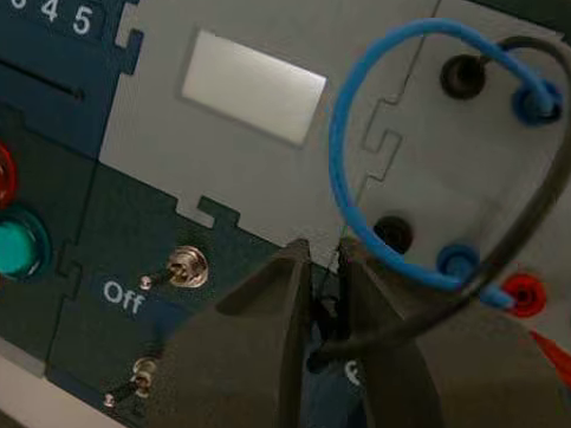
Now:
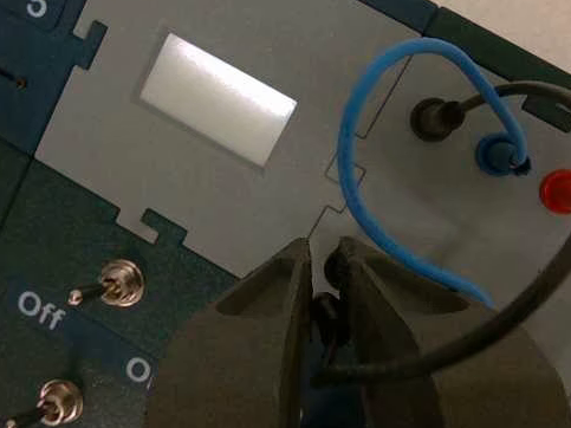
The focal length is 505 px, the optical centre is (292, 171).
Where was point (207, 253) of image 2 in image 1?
[260, 232]
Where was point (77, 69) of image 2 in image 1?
[123, 76]
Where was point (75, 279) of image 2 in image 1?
[148, 267]
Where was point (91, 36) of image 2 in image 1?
[131, 43]
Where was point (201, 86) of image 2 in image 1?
[235, 76]
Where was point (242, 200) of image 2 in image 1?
[287, 179]
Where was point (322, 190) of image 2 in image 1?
[360, 161]
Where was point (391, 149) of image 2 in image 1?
[425, 112]
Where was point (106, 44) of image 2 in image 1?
[145, 49]
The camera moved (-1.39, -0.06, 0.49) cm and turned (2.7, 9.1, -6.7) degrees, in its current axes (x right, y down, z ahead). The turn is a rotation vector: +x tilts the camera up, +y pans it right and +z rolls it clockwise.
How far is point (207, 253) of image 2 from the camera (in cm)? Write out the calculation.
Match in image 1: (260, 232)
Lens distortion: small
With the camera's turn undone = (260, 232) rotated by (-2.7, -9.1, 6.7) degrees = (169, 249)
Parallax in x = 169 - 207 = -38 px
Pixels from centre = 169 - 292 = -123 px
Depth = (focal length * move right - pixels from centre * move ahead) / parallax = (505 * (-1.39) - (-123) * 0.49) / (-38) = (-701.95 - (-60.27)) / (-38) = -641.68 / (-38) = 16.9 cm
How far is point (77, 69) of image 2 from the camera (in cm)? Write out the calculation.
Match in image 1: (123, 76)
Lens distortion: small
With the camera's turn undone = (123, 76) rotated by (-2.7, -9.1, 6.7) degrees = (42, 70)
Parallax in x = 42 - 77 = -35 px
Pixels from centre = 42 - 292 = -250 px
Depth = (focal length * move right - pixels from centre * move ahead) / parallax = (505 * (-1.39) - (-250) * 0.49) / (-35) = (-701.95 - (-122.5)) / (-35) = -579.45 / (-35) = 16.6 cm
